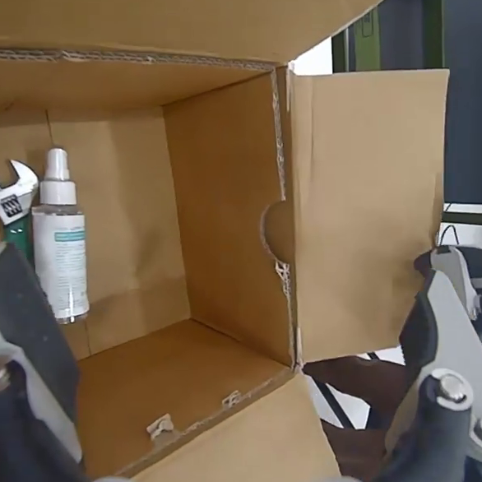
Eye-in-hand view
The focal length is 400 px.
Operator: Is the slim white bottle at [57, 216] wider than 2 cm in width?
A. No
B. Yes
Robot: B
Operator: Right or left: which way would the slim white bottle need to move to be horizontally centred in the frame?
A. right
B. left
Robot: A
